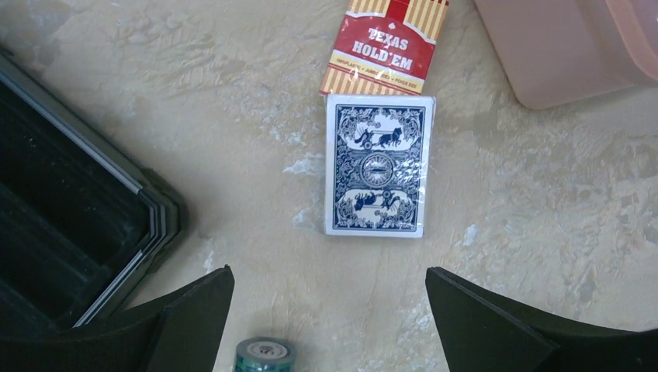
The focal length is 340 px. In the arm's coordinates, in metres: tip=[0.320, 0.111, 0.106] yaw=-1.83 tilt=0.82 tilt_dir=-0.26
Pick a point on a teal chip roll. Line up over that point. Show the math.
Teal chip roll: pixel (266, 354)
Where the gripper would land: (329, 252)
Error right in the image ≈ -0.040 m
Error up in the image ≈ -0.060 m
Image right, in the arm's axes = (cos(yaw), sin(yaw)) = (cos(-1.83), sin(-1.83)) = (-0.256, -0.967)
Image up, in the arm's axes = (-sin(yaw), cos(yaw)) = (0.967, -0.256)
Move = error right × image right + error up × image up = -0.040 × (-0.256, -0.967) + (-0.060) × (0.967, -0.256) = (-0.048, 0.054) m
New position = tip + move = (0.320, 0.111) + (-0.048, 0.054) = (0.272, 0.165) m
Distance to move = √((-0.048)² + 0.054²) = 0.072 m
Lined up to begin with (within 0.02 m)? 0.072 ≥ 0.02, so no
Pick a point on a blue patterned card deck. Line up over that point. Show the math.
Blue patterned card deck: pixel (378, 124)
Where the gripper would land: (329, 252)
Error right in the image ≈ 0.030 m
Error up in the image ≈ 0.081 m
Image right, in the arm's axes = (cos(yaw), sin(yaw)) = (cos(-1.83), sin(-1.83)) = (-0.256, -0.967)
Image up, in the arm's axes = (-sin(yaw), cos(yaw)) = (0.967, -0.256)
Move = error right × image right + error up × image up = 0.030 × (-0.256, -0.967) + 0.081 × (0.967, -0.256) = (0.071, -0.050) m
New position = tip + move = (0.320, 0.111) + (0.071, -0.050) = (0.391, 0.061) m
Distance to move = √(0.071² + (-0.050)²) = 0.087 m
Lined up to begin with (within 0.02 m)? 0.087 ≥ 0.02, so no
